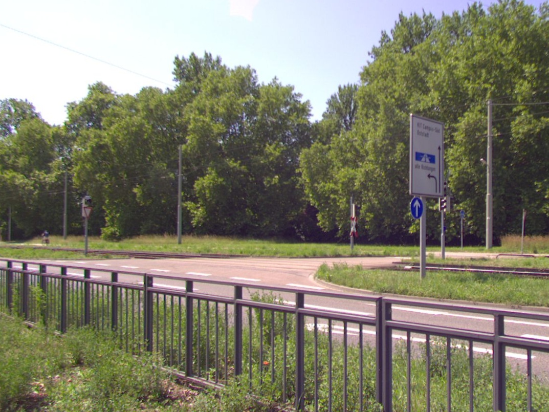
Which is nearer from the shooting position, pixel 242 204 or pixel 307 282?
pixel 307 282

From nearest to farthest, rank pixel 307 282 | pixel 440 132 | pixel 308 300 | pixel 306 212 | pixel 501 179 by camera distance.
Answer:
pixel 308 300, pixel 440 132, pixel 307 282, pixel 501 179, pixel 306 212

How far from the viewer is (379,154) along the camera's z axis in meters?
47.3

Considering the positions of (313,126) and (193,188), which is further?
(313,126)

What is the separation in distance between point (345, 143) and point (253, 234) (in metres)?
18.6

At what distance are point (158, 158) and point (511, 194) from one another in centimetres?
4615

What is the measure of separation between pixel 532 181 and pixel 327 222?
2268 cm

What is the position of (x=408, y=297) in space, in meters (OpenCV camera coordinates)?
(3.33, 2.20, 12.29)

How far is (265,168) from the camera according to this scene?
65.1m

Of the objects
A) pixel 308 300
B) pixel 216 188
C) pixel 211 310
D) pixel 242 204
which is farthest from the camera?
pixel 242 204

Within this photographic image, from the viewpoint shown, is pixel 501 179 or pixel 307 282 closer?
pixel 307 282

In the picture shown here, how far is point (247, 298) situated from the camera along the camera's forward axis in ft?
40.9

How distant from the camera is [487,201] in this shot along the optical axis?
3904 cm

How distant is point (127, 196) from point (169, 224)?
7010 mm

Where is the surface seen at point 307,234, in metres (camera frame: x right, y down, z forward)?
(4.47, 3.70, 68.62)

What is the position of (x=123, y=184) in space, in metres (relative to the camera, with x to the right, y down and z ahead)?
(-19.57, -2.70, 71.23)

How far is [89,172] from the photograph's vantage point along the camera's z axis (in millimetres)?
69897

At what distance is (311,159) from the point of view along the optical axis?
5415cm

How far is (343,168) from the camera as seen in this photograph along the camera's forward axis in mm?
55589

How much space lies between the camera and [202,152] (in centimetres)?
6693

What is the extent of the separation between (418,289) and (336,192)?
40098 mm

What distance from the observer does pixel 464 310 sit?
10.2 meters

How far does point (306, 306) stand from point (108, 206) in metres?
65.9
